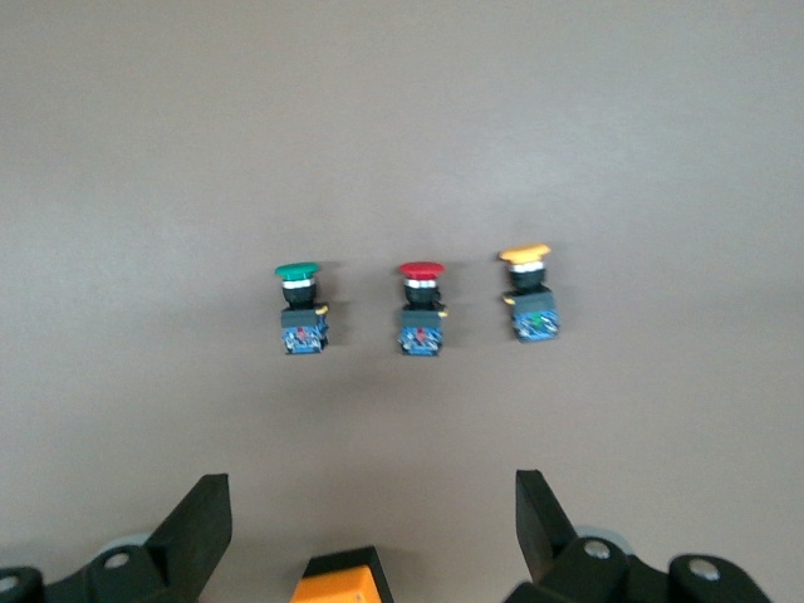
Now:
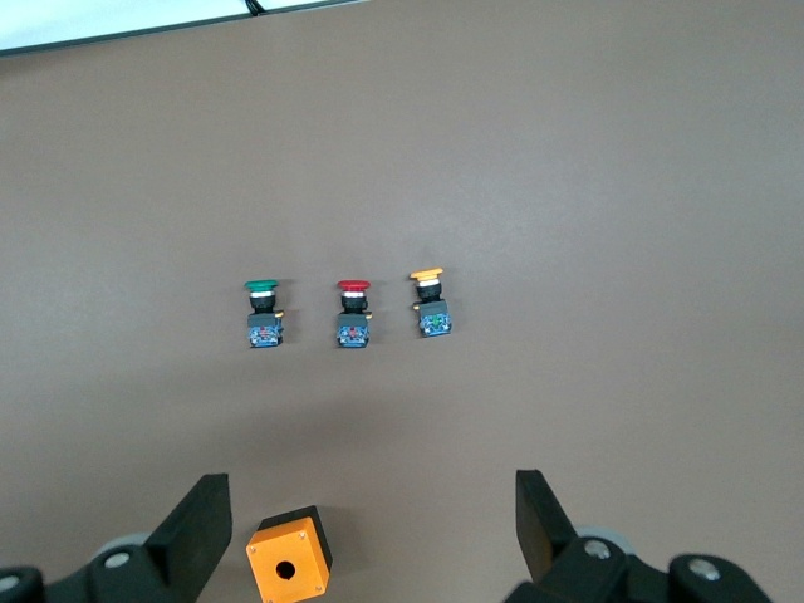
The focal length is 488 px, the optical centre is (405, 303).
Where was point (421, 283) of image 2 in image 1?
[516, 267]
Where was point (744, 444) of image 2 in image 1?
out of view
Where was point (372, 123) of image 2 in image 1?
[446, 34]
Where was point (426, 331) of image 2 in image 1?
[523, 333]
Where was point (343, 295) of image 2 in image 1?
[407, 285]
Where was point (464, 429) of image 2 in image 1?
[571, 461]
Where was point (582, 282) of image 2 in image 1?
[755, 261]
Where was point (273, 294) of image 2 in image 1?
[313, 283]
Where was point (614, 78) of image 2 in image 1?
out of view
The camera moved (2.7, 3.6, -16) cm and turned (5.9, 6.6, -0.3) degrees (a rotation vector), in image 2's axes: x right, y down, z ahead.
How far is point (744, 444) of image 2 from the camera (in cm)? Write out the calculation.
Match in image 1: out of view, so can't triangulate
Depth ≈ 59.6 cm
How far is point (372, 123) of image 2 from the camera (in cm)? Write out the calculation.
Match in image 1: (446, 34)
Lens distortion: small
Corrected for the turn = (446, 34) rotated by (-5.9, -6.6, 0.3) degrees = (390, 97)
Shift in y = 97 − 123 = -26 px
Pixels from centre = 97 − 303 = -206 px
Depth = (focal length × move down − pixels from centre × move ahead) ÷ shift = (488 × 3.6 − (-206) × (-16)) ÷ (-26) = (1756.8 − 3296) ÷ (-26) = -1539.2 ÷ (-26) = 59.2 cm
